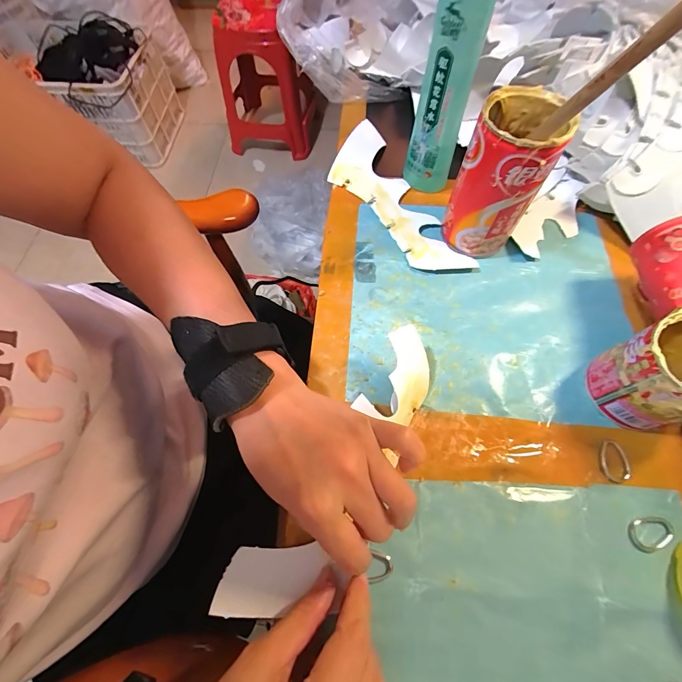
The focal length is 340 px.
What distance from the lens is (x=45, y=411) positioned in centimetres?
16.7

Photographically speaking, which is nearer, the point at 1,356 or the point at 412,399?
the point at 1,356

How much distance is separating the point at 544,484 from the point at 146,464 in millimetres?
306

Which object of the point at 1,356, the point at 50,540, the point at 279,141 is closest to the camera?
the point at 1,356

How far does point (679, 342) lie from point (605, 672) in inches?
8.54

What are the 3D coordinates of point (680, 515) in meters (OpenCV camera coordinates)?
(0.233, 0.120, 0.235)

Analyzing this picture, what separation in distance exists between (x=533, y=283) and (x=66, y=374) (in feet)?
1.181

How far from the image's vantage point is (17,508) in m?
0.160

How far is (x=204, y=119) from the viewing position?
4.782ft

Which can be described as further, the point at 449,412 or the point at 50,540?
the point at 449,412

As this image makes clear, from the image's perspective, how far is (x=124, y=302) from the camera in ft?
1.371

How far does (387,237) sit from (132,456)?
29.8 cm

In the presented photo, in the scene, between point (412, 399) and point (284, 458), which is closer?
point (284, 458)

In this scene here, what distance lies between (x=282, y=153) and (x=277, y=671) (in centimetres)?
160.3

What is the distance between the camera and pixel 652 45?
14.2 centimetres

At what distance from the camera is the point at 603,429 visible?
10.27 inches

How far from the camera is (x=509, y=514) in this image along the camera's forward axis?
24.1 cm

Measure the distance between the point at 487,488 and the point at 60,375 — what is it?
27.7cm

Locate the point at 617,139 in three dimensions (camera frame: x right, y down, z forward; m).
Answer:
(0.239, -0.174, 0.297)

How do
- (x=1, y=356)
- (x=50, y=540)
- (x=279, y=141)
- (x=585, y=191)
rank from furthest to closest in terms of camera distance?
(x=279, y=141) → (x=585, y=191) → (x=50, y=540) → (x=1, y=356)

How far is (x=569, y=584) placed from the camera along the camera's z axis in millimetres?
222

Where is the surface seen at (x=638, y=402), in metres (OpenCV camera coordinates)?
(0.202, 0.042, 0.232)

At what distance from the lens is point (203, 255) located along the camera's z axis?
25.3 centimetres
